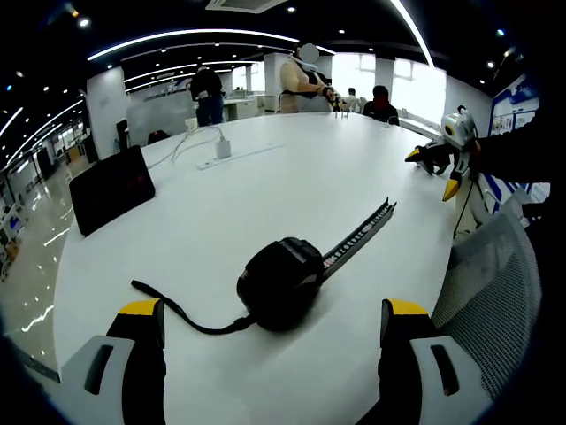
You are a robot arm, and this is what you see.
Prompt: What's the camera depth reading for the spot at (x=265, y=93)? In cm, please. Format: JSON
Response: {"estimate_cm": 540.8}

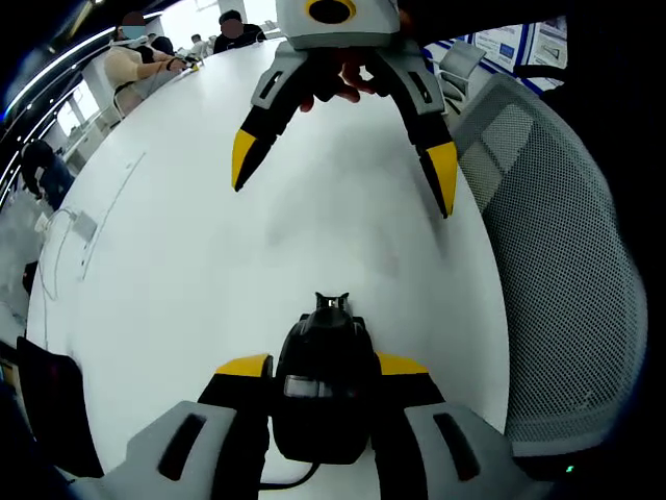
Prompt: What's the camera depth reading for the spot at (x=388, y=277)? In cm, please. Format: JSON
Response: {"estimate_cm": 18.3}

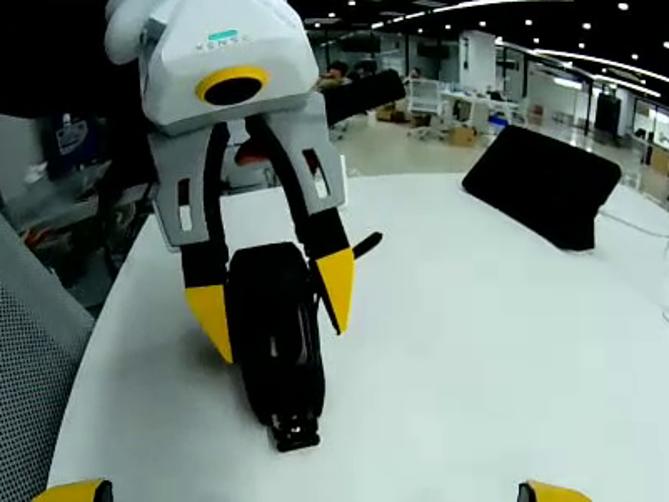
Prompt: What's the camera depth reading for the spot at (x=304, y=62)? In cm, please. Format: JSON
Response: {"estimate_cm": 13.2}

